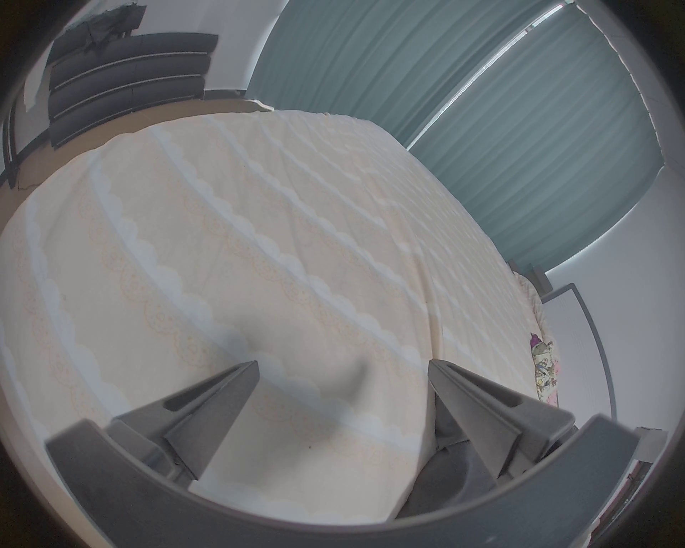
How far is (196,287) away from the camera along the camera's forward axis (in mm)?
101

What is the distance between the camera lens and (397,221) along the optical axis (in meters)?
0.297

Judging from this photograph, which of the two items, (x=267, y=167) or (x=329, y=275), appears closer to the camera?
(x=329, y=275)

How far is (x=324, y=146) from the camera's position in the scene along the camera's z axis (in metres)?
0.309

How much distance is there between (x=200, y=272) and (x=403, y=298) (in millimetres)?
195

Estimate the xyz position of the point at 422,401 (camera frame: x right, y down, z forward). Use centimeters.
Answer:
(7.7, 12.2, 14.8)

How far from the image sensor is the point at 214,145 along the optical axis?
15.7cm

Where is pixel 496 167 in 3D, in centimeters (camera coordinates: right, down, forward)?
(114.9, -79.4, 100.7)

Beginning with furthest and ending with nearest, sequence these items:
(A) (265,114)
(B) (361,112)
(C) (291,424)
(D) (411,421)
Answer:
(B) (361,112), (A) (265,114), (D) (411,421), (C) (291,424)

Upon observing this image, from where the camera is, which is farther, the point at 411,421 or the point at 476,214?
the point at 476,214

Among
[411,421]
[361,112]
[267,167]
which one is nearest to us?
[411,421]

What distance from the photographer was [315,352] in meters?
0.125

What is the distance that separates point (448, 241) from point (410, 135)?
119.6 cm

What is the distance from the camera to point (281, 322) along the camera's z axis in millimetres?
123

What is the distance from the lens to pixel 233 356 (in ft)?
0.314

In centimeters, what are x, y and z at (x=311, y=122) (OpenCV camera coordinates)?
(-6.9, -34.1, 34.2)

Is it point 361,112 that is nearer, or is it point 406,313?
point 406,313

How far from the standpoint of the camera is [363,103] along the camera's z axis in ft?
3.547

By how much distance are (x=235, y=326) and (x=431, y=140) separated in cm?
158.2

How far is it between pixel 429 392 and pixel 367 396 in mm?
80

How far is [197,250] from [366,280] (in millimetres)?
152

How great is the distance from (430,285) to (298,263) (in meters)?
0.185

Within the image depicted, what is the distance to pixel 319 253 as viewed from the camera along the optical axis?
0.175m
